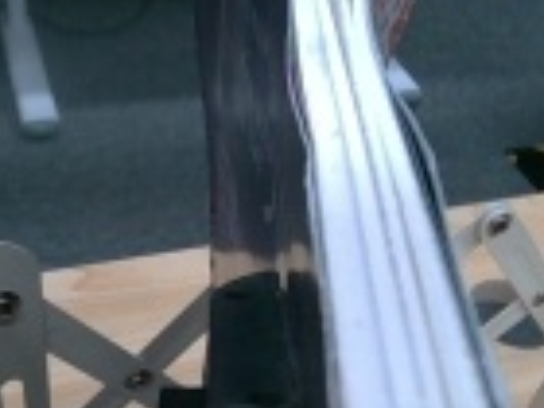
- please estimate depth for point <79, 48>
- 1.791 m
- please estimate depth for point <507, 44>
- 2.075 m
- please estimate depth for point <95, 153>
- 1.524 m
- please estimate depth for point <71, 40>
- 1.804 m
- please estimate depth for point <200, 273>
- 0.442 m
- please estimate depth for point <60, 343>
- 0.230 m
